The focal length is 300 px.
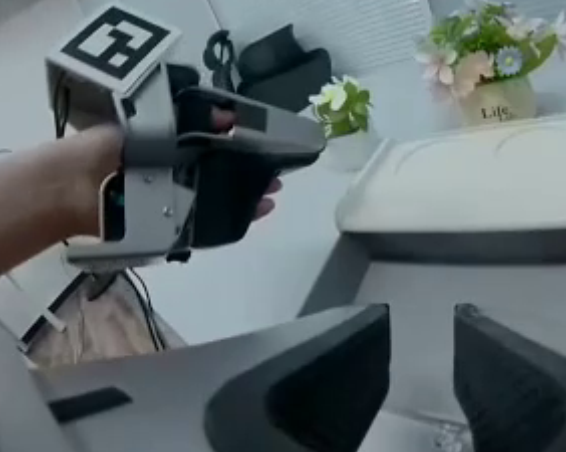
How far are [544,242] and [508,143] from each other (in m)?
0.109

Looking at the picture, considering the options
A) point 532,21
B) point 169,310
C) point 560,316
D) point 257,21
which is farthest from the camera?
point 257,21

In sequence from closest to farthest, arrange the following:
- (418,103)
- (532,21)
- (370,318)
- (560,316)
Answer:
(370,318), (560,316), (532,21), (418,103)

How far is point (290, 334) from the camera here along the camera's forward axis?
0.092m

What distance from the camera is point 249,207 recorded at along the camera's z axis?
242 millimetres

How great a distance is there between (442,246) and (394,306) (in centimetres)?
7.5

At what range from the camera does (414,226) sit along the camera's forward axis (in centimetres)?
21.3

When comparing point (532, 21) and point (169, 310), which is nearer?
point (532, 21)

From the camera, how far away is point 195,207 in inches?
8.97

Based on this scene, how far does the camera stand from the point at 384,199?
0.257 m

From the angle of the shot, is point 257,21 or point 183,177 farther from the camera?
point 257,21

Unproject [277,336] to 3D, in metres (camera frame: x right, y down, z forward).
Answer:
(-0.003, 0.031, 0.092)

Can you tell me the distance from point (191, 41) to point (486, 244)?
2014mm

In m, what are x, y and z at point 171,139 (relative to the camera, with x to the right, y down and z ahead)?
(-0.064, -0.045, 0.175)

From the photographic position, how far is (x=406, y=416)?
18.6 cm

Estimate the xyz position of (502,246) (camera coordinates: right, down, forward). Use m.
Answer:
(0.148, 0.021, 0.175)

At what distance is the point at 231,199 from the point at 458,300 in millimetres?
192

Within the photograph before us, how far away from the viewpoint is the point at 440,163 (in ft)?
0.816

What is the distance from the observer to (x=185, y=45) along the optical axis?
178.7 centimetres

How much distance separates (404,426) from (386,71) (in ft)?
3.425

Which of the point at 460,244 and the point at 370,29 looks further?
the point at 370,29

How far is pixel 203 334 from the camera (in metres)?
0.386

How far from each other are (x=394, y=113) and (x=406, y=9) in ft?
1.643
